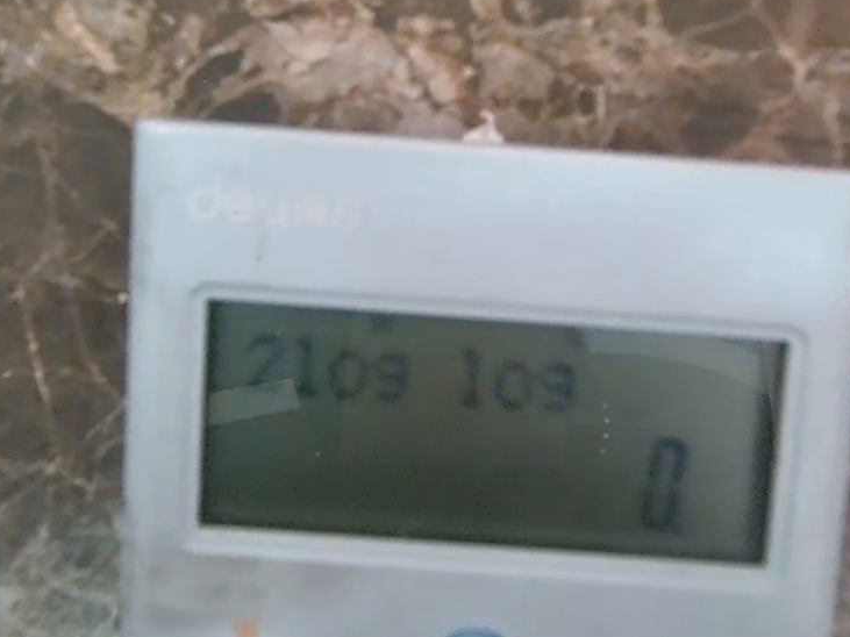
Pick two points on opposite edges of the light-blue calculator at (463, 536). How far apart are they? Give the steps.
Actual size ≈ 7.1 cm
Edge pixels: (122, 517), (840, 558)
Apparent size = √((840 - 122)² + (558 - 517)²) = 719 px
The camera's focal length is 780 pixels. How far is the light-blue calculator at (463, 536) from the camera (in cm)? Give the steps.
Distance = focal length × actual size / apparent size = 780 × 7.1 / 719 = 7.7 cm
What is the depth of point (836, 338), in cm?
7.5
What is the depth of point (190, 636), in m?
0.078
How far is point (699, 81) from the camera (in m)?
0.094
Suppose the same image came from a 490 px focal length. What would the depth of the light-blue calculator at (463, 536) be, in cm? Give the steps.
Distance = focal length × actual size / apparent size = 490 × 7.1 / 719 = 4.8 cm
